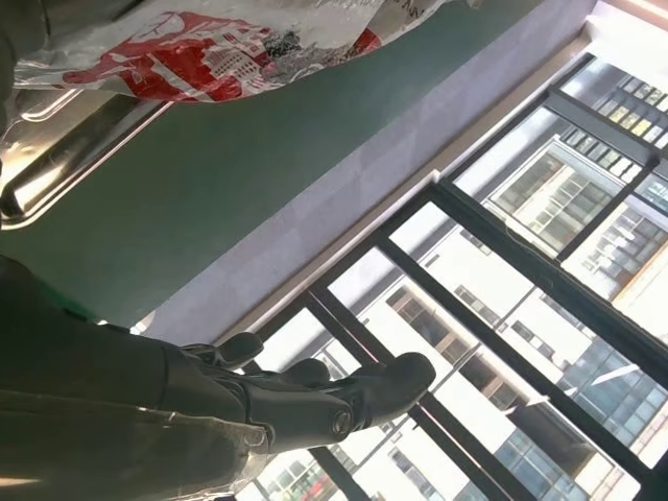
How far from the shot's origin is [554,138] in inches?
121.32

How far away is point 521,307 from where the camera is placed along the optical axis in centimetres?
261.0

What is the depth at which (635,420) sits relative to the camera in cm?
231.2

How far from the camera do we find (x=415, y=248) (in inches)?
108.41

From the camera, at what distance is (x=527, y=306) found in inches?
102.83

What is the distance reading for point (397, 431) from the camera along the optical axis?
7.507 feet

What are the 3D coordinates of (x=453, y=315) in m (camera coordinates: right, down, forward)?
(0.675, 0.372, 2.591)

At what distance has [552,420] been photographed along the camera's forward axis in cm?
234.4

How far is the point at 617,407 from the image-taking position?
7.695 feet

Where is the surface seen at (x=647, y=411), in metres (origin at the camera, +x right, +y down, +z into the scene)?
(1.580, 0.815, 2.327)

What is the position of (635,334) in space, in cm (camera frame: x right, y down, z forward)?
(155.8, 43.7, 239.5)

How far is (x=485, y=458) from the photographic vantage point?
222.5cm
